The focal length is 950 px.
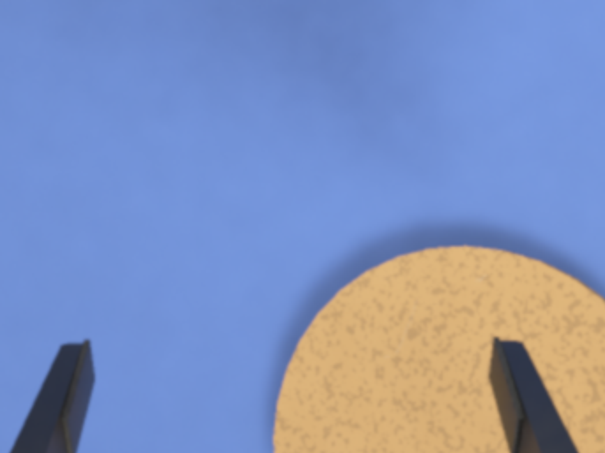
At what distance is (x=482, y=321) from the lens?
20.4 cm

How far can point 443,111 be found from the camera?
215mm

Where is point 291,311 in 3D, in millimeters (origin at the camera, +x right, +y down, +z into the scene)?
(-3, 20, 230)

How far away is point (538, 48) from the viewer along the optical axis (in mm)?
206

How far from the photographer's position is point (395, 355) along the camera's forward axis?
8.39 inches

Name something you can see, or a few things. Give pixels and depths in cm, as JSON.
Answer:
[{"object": "coaster", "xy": [431, 434], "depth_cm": 20.8}]

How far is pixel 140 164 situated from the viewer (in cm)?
25.5

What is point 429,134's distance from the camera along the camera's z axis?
8.52 inches

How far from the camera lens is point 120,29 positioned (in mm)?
261

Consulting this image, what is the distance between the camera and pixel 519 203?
0.21 m
